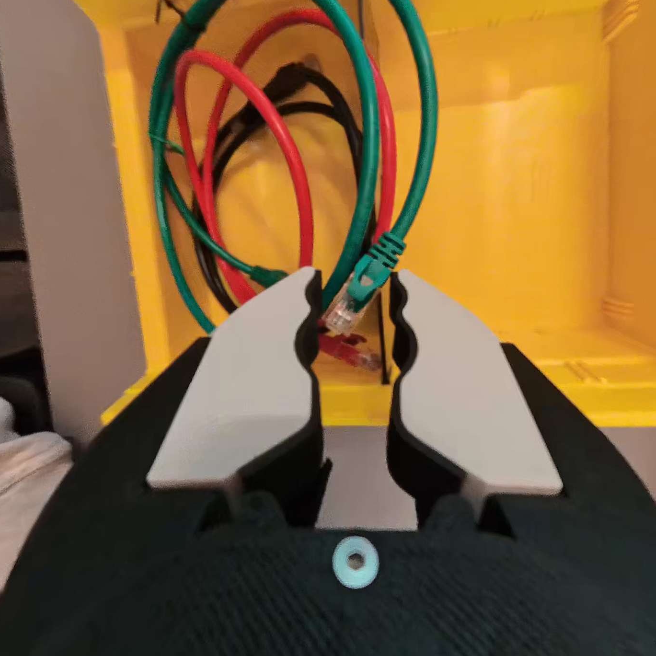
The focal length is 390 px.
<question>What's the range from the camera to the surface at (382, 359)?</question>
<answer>around 18.6 centimeters</answer>
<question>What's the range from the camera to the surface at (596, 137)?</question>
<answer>around 20.2 centimeters</answer>
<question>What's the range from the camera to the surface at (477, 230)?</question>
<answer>around 22.9 centimeters</answer>
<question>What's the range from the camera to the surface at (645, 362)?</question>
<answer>around 17.7 centimeters</answer>
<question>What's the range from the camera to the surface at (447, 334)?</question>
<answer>around 9.6 centimeters</answer>
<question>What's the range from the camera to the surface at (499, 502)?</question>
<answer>around 6.3 centimeters</answer>
